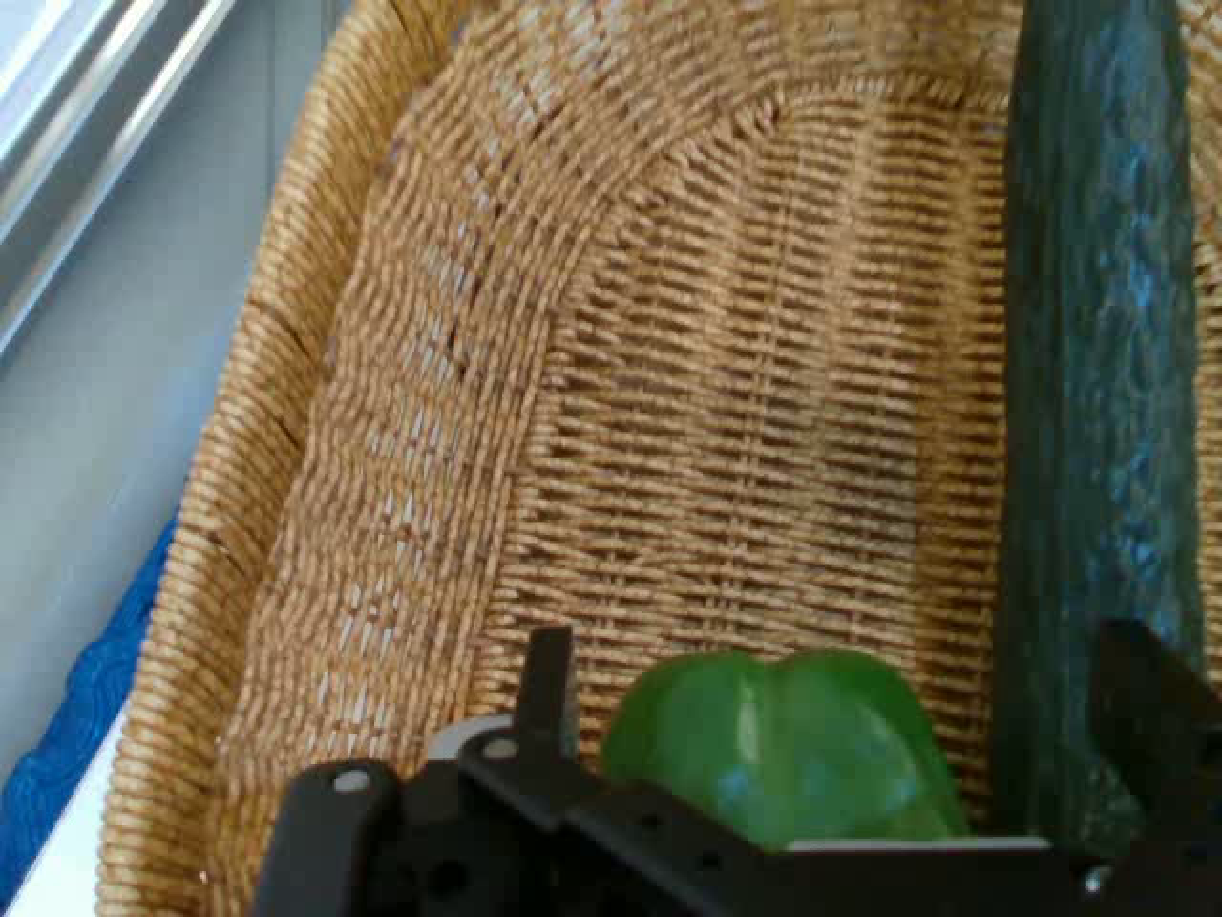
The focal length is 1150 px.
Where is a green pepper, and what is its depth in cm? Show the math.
Pixel: (793, 747)
Endpoints: (600, 753), (938, 746)
Size in pixels = √((938 − 600)² + (753 − 746)²) = 338 px
Real size ≈ 5.8 cm
Distance = focal length × real size / size in pixels = 1150 × 5.8 / 338 = 19.7 cm
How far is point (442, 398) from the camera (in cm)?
25.9
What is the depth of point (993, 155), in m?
0.29
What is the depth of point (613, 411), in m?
0.27
